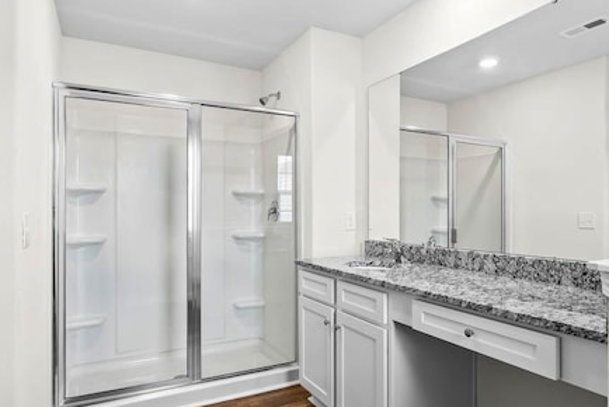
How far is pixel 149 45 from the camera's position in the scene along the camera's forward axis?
125 inches

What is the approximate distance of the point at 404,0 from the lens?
2434 mm

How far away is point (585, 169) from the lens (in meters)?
1.60

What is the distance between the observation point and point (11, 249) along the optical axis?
1.42 meters

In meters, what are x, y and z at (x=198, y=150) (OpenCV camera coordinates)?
(-0.69, -0.34, 2.78)

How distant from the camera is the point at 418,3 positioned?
2418mm

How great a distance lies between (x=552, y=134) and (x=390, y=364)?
4.00 ft

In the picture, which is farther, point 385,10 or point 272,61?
point 272,61

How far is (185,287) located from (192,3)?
1793mm

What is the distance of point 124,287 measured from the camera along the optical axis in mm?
2882

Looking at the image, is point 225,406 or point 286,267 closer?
point 225,406

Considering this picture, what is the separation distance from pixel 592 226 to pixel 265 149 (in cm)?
215

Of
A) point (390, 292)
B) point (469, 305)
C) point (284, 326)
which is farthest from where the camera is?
point (284, 326)

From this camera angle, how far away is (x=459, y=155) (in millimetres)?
2219

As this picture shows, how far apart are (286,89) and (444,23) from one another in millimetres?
1318

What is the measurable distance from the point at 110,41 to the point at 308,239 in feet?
6.67

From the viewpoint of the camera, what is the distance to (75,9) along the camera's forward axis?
264cm

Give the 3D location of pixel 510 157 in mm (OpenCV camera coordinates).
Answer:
(987, -218, 1936)

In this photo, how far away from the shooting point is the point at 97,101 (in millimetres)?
2555

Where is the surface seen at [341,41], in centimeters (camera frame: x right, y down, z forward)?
(27, -113, 291)

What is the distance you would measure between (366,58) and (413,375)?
209cm

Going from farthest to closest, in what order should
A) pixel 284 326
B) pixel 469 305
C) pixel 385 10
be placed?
pixel 284 326 → pixel 385 10 → pixel 469 305
